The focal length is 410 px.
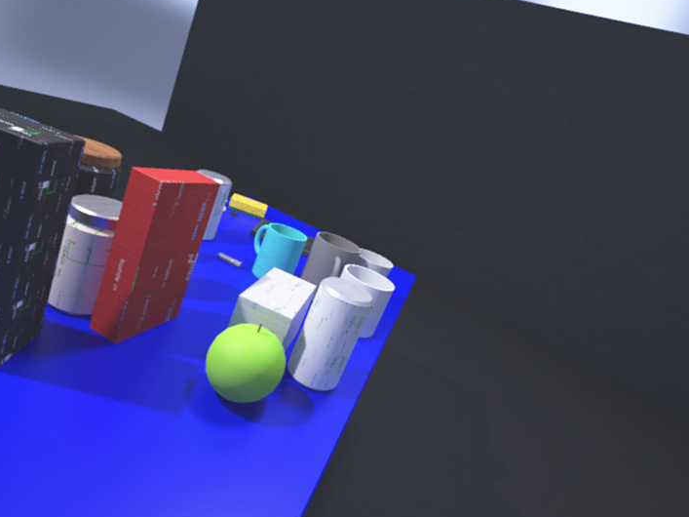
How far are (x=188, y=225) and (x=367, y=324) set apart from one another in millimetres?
329

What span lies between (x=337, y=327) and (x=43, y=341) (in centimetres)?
28.4

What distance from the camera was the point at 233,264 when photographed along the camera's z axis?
732 millimetres

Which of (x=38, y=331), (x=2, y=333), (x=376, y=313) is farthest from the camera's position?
(x=376, y=313)

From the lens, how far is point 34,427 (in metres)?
0.311

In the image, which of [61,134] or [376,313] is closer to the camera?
[61,134]

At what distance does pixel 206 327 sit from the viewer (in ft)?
1.712

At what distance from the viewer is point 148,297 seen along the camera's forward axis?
443 millimetres

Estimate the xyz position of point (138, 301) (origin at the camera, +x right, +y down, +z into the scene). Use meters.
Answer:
(-0.213, 0.045, 0.431)

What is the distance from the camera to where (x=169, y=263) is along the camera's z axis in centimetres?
44.9

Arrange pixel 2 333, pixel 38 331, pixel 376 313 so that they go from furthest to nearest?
pixel 376 313 > pixel 38 331 > pixel 2 333

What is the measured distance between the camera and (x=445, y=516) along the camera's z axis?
1.269m

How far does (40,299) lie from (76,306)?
64mm

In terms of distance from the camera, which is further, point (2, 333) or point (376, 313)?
point (376, 313)

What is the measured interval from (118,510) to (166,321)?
24.4 centimetres

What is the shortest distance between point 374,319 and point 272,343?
0.928 ft

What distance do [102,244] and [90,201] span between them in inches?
2.03

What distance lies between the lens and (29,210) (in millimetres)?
307

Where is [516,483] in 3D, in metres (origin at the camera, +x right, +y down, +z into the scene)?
(0.639, 0.832, 1.556)

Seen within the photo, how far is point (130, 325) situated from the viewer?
0.436m

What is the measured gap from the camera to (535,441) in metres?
1.895

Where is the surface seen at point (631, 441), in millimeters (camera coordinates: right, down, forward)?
(1586, 1008, 2310)
